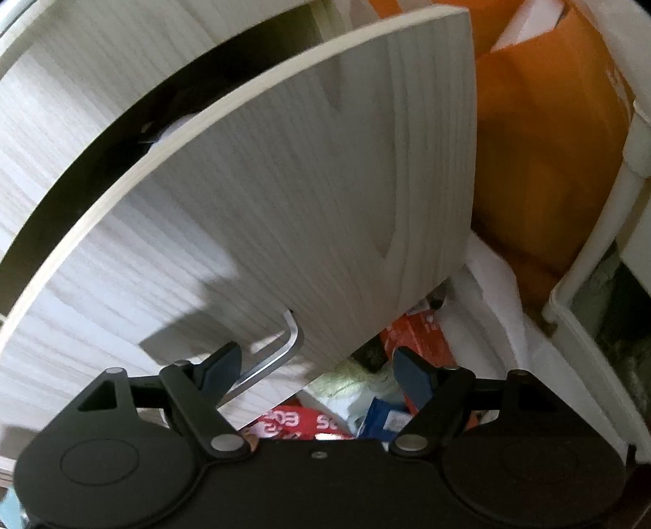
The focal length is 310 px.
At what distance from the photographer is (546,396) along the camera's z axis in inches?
2.52

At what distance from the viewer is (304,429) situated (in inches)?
12.38

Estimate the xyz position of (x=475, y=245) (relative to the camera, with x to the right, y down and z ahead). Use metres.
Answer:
(0.153, -0.021, 0.285)

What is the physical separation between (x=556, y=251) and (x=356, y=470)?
292mm

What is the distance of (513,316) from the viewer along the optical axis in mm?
232

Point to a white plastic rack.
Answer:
(588, 285)

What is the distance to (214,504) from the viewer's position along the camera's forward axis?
0.115 ft

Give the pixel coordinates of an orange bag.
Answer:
[546, 159]

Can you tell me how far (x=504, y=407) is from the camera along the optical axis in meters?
0.061

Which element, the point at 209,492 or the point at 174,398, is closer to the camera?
the point at 209,492

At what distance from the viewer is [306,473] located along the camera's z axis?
4.4cm

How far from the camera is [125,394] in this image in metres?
0.062

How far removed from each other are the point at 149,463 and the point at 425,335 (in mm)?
262

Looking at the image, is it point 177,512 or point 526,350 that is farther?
point 526,350

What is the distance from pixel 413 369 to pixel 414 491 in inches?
2.55

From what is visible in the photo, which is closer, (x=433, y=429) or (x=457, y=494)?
(x=457, y=494)

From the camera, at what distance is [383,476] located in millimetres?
43

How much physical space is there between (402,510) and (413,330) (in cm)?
24.4

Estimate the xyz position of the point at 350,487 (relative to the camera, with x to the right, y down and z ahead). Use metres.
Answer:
(0.004, 0.037, 0.041)
